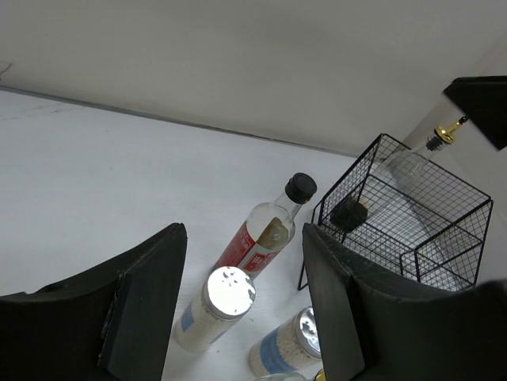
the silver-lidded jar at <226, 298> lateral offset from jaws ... left 2.6 cm
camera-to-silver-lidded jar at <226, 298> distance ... 33.1 cm
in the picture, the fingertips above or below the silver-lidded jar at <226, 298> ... above
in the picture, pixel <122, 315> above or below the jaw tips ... below
